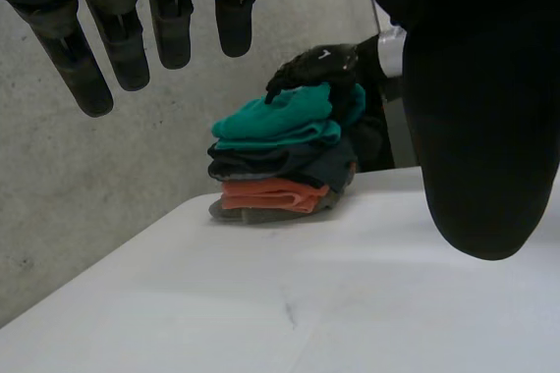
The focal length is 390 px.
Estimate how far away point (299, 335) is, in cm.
37.9
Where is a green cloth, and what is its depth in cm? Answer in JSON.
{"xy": [295, 119], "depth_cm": 58.9}
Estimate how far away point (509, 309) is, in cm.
32.1
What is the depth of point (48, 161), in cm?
72.8
